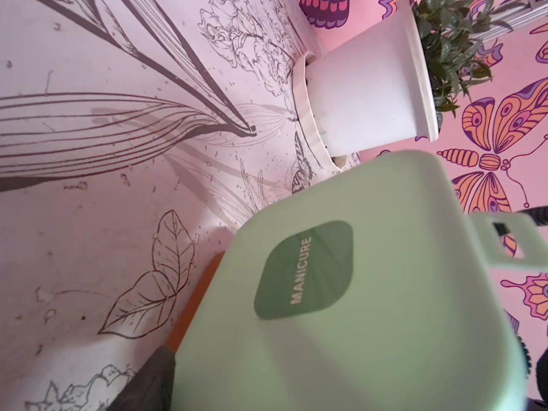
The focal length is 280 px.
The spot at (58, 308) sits 9.8 centimeters from the camera.
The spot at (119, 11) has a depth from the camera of 14.8 centimeters.
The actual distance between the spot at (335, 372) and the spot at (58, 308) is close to 9.9 centimeters.
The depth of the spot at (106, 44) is 13.7 centimeters.
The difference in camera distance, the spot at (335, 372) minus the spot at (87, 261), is -3.7 centimeters.
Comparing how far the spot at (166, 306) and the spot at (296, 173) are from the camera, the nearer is the spot at (166, 306).
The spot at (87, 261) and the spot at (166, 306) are 4.4 centimeters apart.
